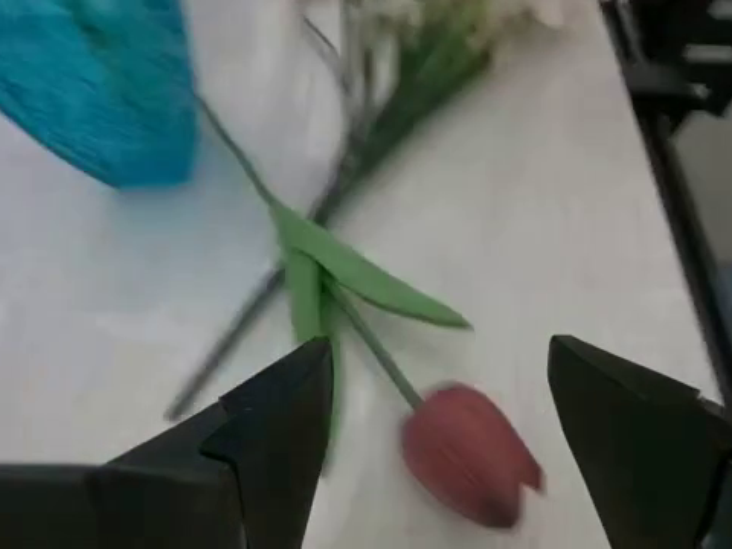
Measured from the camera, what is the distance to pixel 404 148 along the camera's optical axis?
0.25 m

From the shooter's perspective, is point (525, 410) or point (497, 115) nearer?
point (525, 410)

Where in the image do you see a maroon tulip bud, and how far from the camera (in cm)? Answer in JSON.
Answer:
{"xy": [468, 455], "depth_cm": 14.1}

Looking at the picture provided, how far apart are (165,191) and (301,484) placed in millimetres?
196

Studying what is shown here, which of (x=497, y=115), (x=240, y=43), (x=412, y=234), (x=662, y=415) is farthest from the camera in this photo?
(x=240, y=43)

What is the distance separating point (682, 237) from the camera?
0.735 feet

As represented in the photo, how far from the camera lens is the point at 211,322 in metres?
0.21

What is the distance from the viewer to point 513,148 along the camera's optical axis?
0.25 m

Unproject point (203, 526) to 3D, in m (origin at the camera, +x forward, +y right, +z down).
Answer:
(0.053, -0.017, 0.027)

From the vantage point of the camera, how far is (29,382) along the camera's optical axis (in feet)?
0.65

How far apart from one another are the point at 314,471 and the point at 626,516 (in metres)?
0.05

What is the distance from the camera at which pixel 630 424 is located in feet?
0.24

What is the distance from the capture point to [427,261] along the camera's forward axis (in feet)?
0.71

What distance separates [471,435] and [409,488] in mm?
42

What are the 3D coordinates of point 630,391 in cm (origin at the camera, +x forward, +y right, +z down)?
(7.3, 4.1, 1.8)

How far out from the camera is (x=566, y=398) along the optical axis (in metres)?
0.09

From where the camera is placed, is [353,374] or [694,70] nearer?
[353,374]

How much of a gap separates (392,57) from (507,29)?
65 millimetres
